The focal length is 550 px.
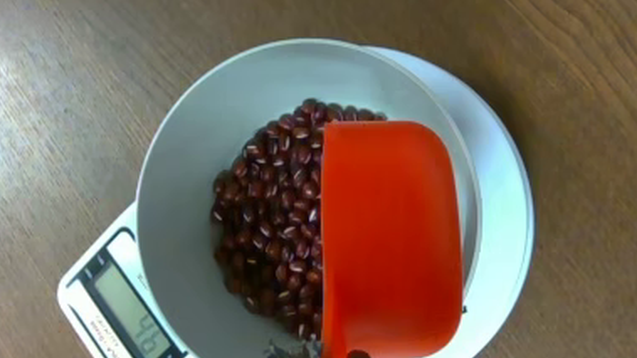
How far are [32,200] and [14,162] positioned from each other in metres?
0.026

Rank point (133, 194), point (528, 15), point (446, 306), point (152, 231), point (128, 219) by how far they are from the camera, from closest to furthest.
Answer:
point (446, 306) < point (152, 231) < point (528, 15) < point (128, 219) < point (133, 194)

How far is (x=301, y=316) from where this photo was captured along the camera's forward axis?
218mm

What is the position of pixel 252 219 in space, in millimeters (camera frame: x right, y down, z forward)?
(-26, 16, 225)

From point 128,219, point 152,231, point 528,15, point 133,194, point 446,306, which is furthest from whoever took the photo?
point 133,194

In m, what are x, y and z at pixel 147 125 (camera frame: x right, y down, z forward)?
(-0.092, -0.029, 0.297)

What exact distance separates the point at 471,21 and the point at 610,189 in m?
0.099

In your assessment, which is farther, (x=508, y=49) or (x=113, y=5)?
(x=113, y=5)

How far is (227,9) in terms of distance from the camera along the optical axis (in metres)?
0.289

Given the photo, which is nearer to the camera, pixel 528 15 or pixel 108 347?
pixel 528 15

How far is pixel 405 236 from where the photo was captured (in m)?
0.108

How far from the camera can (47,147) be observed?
12.28 inches

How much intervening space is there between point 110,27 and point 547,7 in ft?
0.752

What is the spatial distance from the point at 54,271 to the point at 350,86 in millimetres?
205

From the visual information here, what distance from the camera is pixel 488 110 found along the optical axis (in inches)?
8.56

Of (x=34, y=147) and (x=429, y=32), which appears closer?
(x=429, y=32)

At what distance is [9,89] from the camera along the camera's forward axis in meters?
0.322

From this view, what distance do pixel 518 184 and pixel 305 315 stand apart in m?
0.098

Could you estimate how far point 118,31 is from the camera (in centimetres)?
30.5

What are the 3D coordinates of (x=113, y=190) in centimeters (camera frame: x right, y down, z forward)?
(-11.1, 0.6, 29.9)

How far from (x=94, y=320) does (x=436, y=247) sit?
22.5cm

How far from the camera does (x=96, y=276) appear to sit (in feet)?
0.910

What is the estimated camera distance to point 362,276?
0.106m
